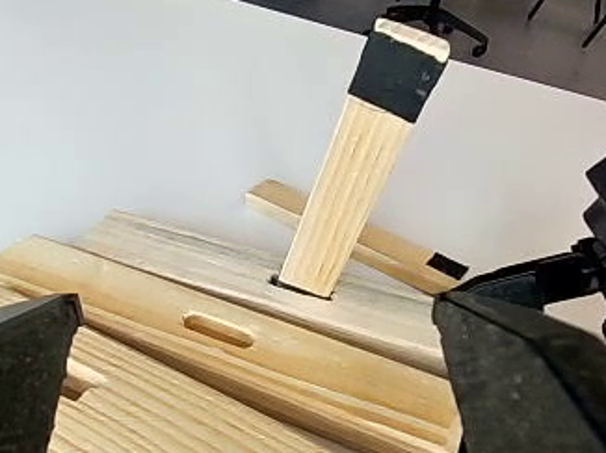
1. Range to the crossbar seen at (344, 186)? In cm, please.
23.7 cm
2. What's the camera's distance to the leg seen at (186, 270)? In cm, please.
27.8 cm
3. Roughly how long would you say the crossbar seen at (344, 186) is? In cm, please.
12.0 cm
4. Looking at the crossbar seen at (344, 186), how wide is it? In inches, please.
1.1 in
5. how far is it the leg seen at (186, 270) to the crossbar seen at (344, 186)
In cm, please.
8.9 cm
